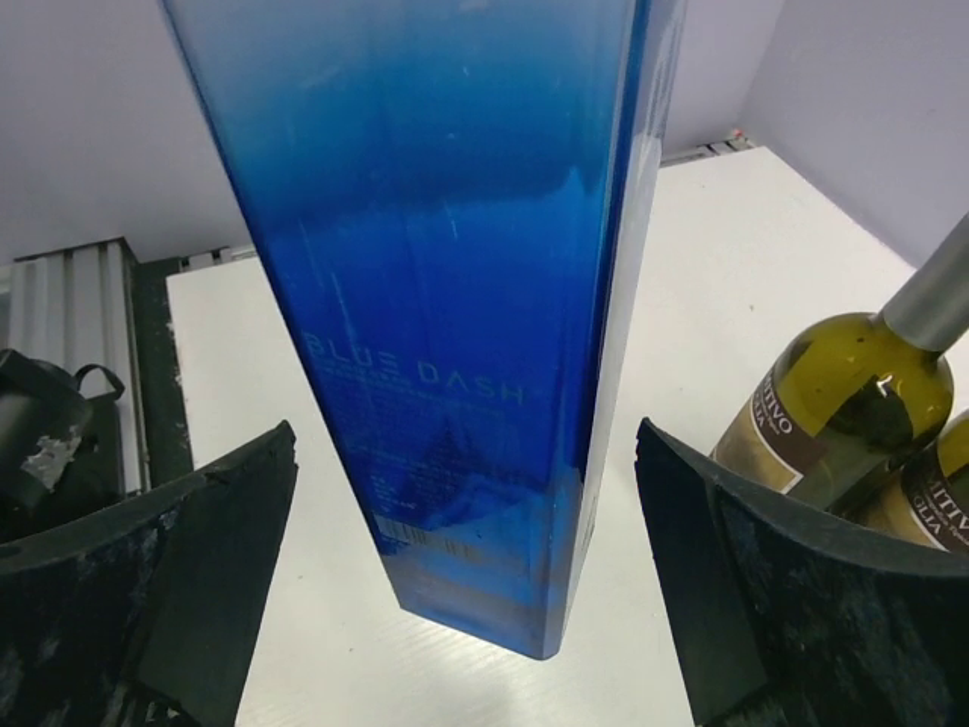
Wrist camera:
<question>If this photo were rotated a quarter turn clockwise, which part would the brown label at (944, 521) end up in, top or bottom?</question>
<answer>Bottom.</answer>
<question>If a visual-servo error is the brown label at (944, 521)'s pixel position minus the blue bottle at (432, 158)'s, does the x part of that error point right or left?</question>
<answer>Right.</answer>
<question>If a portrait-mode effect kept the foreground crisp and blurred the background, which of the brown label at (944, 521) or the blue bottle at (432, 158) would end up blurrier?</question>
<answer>The brown label.</answer>
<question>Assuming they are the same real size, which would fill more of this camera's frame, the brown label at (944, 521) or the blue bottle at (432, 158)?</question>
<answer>The blue bottle.</answer>
